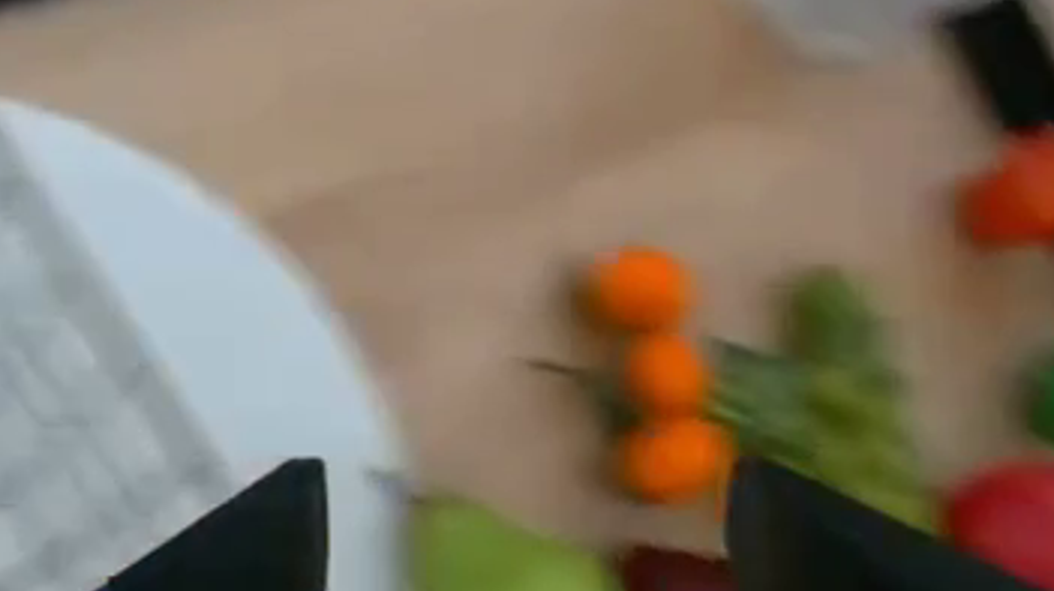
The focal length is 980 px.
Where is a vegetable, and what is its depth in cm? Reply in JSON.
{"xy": [638, 280], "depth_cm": 41.8}
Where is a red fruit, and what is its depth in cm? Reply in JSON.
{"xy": [1031, 523], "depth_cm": 44.5}
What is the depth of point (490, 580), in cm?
33.7
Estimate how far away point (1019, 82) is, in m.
0.61
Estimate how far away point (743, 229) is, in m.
0.50
